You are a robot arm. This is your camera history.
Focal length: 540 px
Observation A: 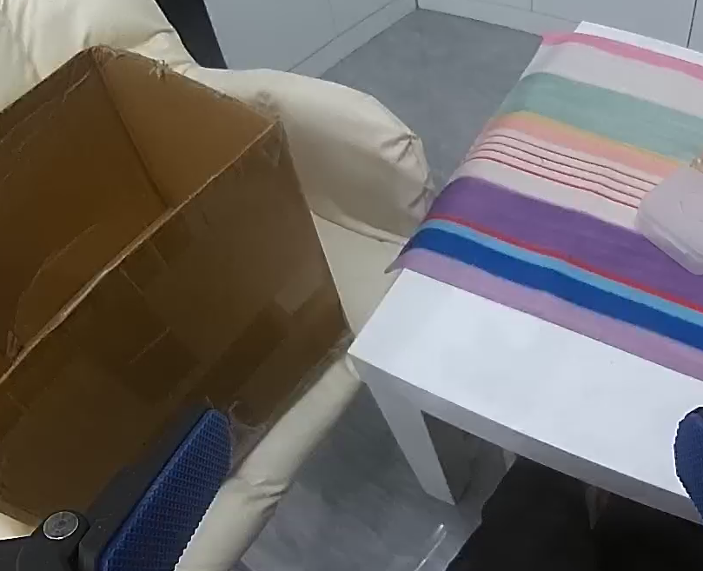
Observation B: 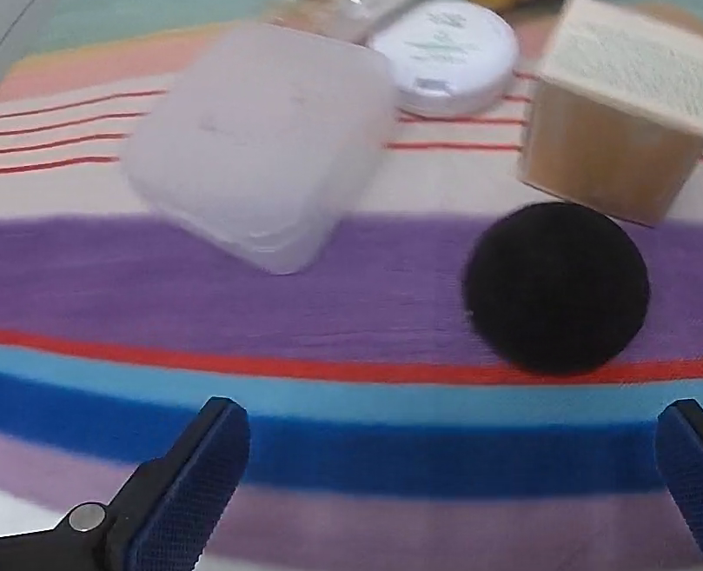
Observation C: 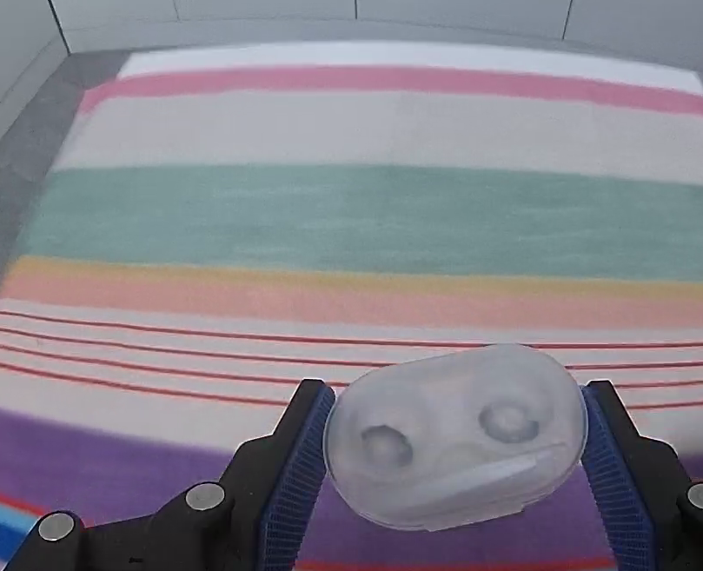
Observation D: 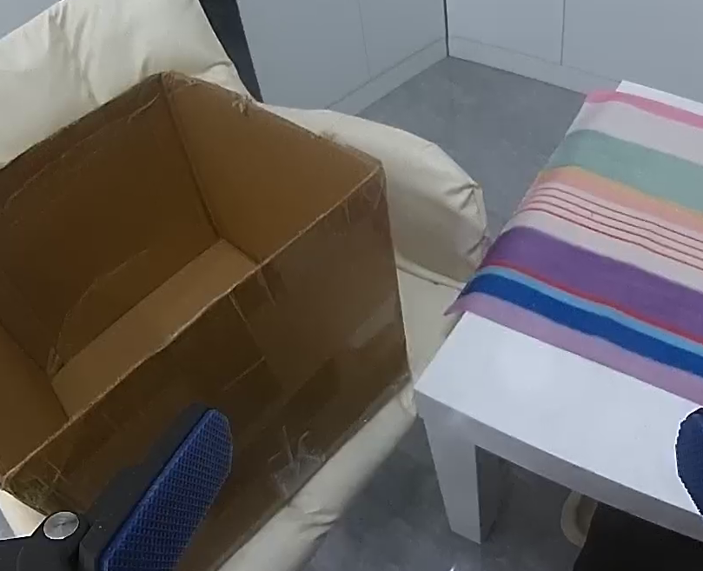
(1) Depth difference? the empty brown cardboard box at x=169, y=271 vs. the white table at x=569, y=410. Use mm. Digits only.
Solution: 218
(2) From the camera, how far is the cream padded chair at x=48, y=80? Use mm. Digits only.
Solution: 527
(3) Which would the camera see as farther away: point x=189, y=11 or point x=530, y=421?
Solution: point x=189, y=11
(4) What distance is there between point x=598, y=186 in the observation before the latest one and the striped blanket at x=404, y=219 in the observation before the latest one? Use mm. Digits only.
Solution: 135
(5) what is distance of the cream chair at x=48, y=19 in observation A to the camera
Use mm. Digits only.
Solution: 510
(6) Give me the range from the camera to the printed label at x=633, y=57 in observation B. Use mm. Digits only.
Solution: 121
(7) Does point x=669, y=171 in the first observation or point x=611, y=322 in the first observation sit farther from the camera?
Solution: point x=669, y=171 in the first observation
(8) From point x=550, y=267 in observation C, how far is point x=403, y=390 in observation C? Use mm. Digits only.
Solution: 204
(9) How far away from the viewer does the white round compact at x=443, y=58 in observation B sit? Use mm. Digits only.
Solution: 177
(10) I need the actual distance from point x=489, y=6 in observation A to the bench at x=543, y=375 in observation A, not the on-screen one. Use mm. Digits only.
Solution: 1442
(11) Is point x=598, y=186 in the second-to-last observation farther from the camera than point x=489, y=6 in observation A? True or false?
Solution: false
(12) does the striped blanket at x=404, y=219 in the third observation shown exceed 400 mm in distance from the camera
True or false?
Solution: false
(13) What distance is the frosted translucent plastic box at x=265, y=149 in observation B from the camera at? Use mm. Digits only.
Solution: 161
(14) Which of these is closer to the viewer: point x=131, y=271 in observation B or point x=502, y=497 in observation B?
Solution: point x=502, y=497 in observation B
